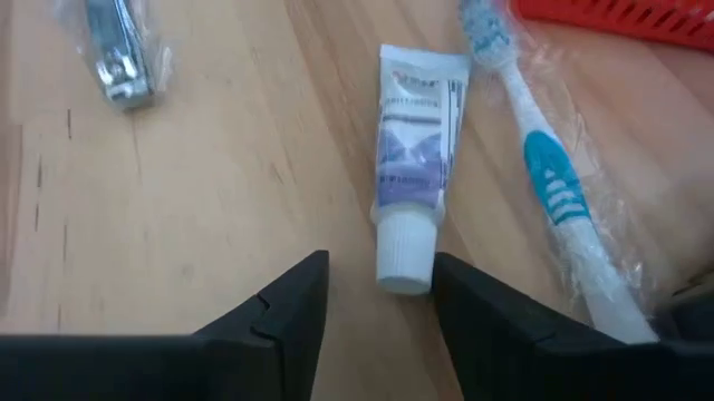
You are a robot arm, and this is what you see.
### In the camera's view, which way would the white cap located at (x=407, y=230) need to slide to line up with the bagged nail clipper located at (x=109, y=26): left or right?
left

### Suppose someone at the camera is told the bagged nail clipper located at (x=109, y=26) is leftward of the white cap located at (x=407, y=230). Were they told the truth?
yes

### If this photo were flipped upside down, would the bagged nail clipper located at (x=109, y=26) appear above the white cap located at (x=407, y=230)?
no

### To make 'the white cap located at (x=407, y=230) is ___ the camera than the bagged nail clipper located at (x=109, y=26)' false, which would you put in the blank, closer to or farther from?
farther from

